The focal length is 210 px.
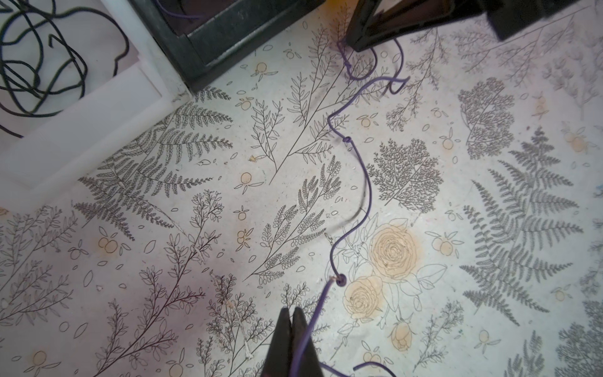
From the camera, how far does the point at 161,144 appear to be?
15.9 centimetres

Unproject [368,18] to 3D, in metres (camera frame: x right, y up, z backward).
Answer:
(0.048, 0.107, -0.137)

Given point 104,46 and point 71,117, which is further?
point 104,46

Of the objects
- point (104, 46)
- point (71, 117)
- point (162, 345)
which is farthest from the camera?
point (104, 46)

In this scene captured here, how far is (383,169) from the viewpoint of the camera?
167 mm

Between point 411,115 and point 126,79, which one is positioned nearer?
point 126,79

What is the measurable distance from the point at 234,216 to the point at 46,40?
0.195 meters

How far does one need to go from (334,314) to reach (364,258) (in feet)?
0.142

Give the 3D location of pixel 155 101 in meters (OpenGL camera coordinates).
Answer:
(-0.085, 0.053, -0.129)

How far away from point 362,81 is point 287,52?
6.6cm

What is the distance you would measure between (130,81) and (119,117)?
21 mm

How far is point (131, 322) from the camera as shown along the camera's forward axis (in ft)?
0.473

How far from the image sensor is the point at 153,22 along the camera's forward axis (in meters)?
0.111

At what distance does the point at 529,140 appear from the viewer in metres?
0.176

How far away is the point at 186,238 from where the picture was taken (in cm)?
15.2

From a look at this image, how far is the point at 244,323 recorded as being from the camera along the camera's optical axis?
0.486ft

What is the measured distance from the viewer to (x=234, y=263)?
15.2 centimetres

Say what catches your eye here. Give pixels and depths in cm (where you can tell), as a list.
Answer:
- purple cable (370, 190)
- floral table (489, 261): 16.3 cm
